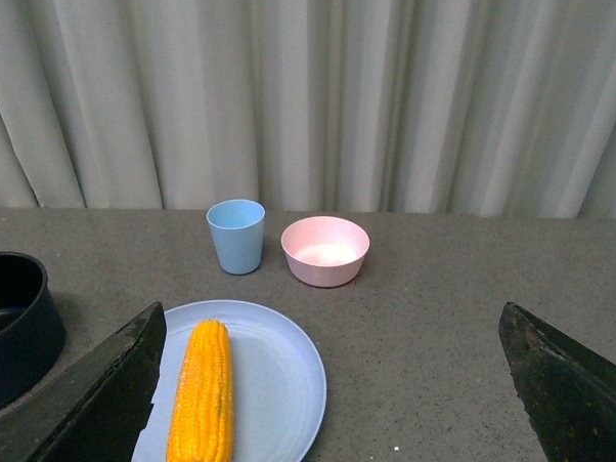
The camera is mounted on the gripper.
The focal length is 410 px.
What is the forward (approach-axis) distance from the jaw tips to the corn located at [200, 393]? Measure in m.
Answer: 0.147 metres.
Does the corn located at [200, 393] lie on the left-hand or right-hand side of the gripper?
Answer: Left.
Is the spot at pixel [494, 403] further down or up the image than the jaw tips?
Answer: Down.
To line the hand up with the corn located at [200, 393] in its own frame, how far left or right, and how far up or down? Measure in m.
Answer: Left 0.085 metres / down 0.227 metres.
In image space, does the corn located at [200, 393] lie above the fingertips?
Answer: No.
